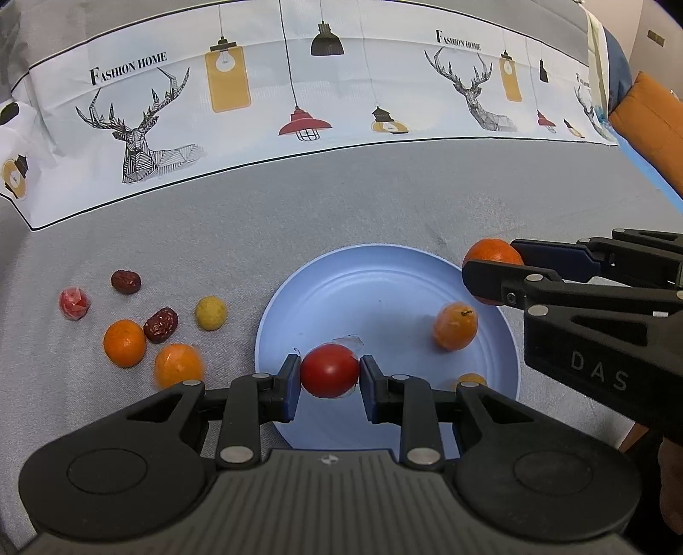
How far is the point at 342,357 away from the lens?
0.143 meters

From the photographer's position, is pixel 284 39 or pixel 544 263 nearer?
pixel 544 263

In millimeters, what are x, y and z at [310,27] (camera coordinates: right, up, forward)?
(-38, 423, 390)

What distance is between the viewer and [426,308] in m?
0.265

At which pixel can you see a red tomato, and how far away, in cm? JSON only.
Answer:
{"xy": [329, 370], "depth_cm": 13.9}

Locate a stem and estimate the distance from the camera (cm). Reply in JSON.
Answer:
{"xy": [466, 312], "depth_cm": 21.8}

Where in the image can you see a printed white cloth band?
[298, 84]

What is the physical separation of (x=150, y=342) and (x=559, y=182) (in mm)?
626

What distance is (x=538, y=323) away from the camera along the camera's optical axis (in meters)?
0.083

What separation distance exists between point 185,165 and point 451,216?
0.348m

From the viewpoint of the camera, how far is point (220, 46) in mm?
364

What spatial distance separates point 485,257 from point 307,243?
0.189 meters

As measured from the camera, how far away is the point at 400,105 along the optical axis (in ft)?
1.586

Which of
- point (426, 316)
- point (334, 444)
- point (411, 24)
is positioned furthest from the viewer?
point (411, 24)

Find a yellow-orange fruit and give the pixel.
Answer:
[470,379]

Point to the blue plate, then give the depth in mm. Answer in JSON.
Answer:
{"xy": [367, 282], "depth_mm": 275}

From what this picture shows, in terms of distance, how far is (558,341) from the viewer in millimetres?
77

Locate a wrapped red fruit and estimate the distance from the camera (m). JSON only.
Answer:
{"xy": [74, 304], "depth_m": 0.217}

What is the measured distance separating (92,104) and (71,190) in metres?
0.140

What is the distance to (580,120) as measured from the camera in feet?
2.142

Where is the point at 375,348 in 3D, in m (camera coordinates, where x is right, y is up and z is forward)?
(0.033, -0.048, 0.243)

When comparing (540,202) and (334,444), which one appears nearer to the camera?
(334,444)

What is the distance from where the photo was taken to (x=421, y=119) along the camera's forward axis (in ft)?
1.599
